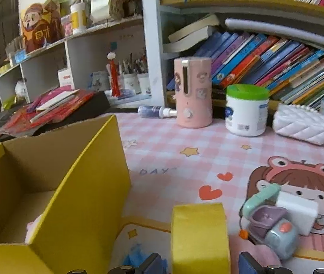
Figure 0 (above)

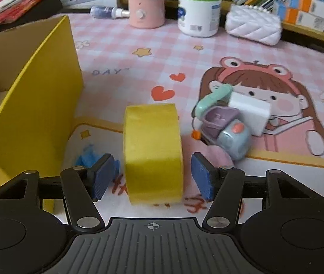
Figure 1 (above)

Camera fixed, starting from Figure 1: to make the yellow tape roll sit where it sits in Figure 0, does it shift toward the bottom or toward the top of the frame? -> toward the bottom
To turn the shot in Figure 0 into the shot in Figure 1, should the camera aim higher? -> no
